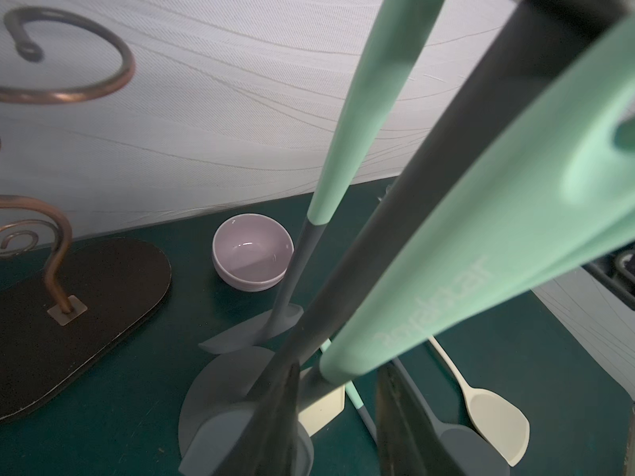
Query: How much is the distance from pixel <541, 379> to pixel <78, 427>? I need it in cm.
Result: 71.6
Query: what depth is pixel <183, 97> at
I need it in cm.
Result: 32.2
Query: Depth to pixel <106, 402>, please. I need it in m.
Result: 0.303
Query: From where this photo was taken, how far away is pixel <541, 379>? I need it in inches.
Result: 19.7
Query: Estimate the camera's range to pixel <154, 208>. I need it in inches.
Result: 16.5
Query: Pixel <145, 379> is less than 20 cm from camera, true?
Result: No.
